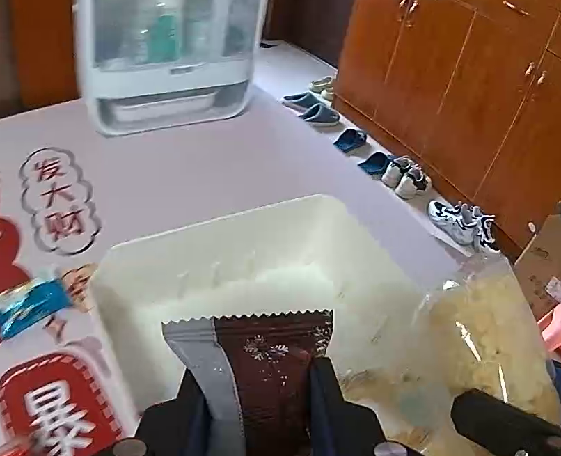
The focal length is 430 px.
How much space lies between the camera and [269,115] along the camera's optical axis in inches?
26.91

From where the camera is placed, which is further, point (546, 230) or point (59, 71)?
point (546, 230)

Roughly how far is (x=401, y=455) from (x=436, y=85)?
1.945 metres

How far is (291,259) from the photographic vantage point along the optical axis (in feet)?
1.435

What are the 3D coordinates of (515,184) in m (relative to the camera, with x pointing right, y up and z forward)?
(0.974, 0.197, 1.583)

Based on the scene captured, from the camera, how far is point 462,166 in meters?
1.778

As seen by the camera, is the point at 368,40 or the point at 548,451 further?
the point at 368,40

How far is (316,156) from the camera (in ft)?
2.011

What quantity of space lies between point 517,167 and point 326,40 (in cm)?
182.5

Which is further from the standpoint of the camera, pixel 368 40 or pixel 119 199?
pixel 368 40

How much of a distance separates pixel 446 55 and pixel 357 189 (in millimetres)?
1438

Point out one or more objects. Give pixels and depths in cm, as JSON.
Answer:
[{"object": "dark brown snack packet", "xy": [277, 418], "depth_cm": 9.8}, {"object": "yellow snack bag", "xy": [486, 349], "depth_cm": 14.7}, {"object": "white storage cabinet", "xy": [172, 28], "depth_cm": 52.5}, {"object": "blue packet", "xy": [26, 307], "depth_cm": 33.1}, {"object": "white plastic bin", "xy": [312, 223], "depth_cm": 41.8}]

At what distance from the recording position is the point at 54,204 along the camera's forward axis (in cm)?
45.6

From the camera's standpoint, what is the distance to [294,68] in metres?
2.768

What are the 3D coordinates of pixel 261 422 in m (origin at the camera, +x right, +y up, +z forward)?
(-0.004, -0.047, 0.097)

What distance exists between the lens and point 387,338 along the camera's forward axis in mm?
375

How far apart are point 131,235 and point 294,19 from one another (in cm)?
311.3

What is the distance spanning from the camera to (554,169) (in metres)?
1.412
